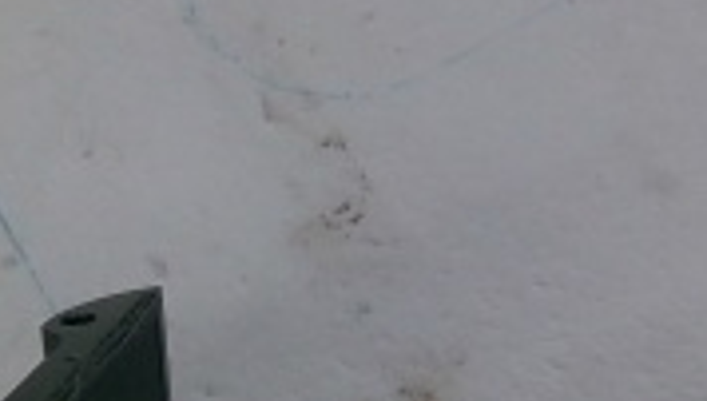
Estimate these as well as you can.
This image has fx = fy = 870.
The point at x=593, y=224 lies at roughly 16.5 cm from the camera.
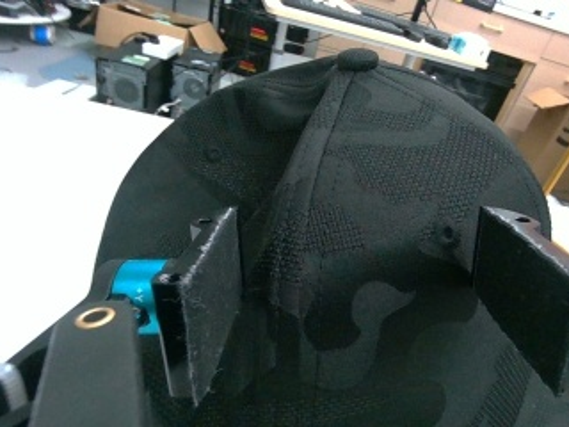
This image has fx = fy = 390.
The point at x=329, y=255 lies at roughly 11.8 cm from the camera.
